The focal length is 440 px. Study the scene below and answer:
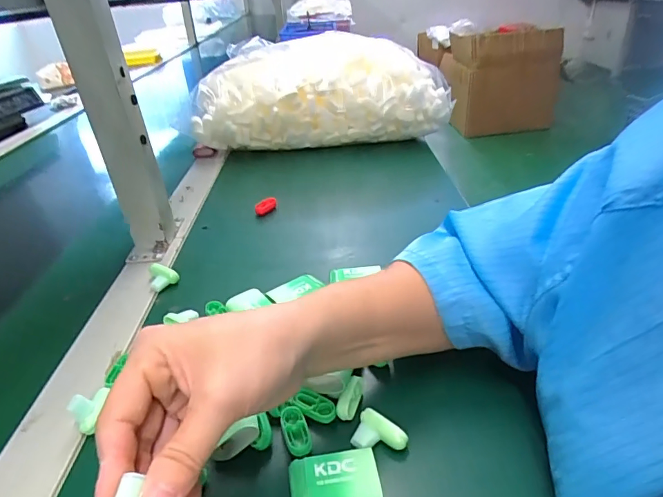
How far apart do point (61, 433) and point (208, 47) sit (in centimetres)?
224.0

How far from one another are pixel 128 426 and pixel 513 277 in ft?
0.767

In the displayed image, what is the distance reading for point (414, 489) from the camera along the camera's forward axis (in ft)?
0.839

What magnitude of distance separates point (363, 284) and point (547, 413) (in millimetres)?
122

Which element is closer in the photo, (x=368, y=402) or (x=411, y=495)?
(x=411, y=495)

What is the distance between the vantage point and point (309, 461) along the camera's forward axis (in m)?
0.260

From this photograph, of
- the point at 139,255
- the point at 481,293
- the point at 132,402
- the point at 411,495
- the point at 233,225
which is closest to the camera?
the point at 132,402

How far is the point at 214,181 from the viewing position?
67.1cm

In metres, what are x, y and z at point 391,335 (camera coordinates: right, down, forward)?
(0.038, 0.055, 0.277)

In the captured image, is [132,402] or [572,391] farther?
[572,391]

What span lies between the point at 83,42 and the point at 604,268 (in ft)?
1.398

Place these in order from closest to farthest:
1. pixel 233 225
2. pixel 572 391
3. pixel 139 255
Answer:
pixel 572 391 < pixel 139 255 < pixel 233 225

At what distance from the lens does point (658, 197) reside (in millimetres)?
202

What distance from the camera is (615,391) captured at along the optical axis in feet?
0.683

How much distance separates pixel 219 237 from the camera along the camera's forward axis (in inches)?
20.41

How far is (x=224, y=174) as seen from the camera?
2.235 feet

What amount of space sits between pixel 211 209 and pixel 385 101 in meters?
0.327

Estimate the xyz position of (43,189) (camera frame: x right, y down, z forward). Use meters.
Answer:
(-0.705, -0.144, 1.067)

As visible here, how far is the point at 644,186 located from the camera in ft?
0.672

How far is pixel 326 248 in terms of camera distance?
0.498 m

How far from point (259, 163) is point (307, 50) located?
228mm

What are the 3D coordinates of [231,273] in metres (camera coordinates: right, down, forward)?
(-0.107, 0.026, 0.464)
